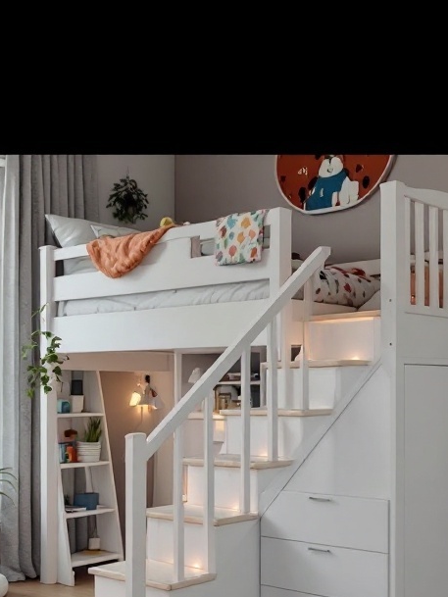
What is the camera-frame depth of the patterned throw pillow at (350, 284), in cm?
406.2
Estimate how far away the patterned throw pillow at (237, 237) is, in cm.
368.2
